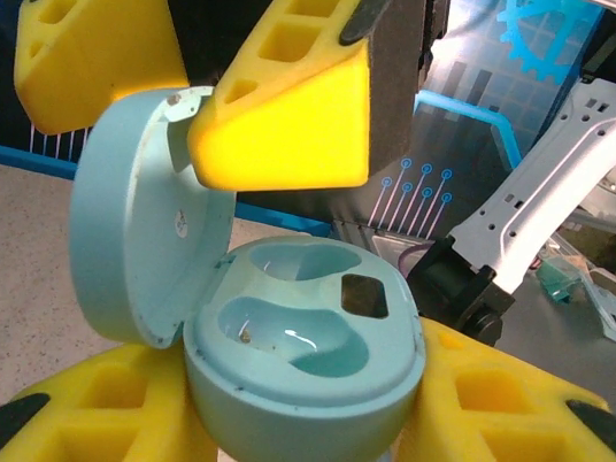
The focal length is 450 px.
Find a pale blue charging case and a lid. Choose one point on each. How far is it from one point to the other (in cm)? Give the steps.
Pale blue charging case: pixel (299, 326), depth ≈ 7.4 cm
Lid: pixel (151, 231), depth ≈ 6.7 cm
Gap across the image ≈ 2.8 cm
Depth gap = 7.4 − 6.7 = 0.7 cm
Straight-line distance = √(gap across the image² + depth gap²) = √(2.8² + 0.7²) = 2.9 cm
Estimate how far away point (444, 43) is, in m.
0.637
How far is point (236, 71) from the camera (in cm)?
8.9
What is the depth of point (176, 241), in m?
0.079
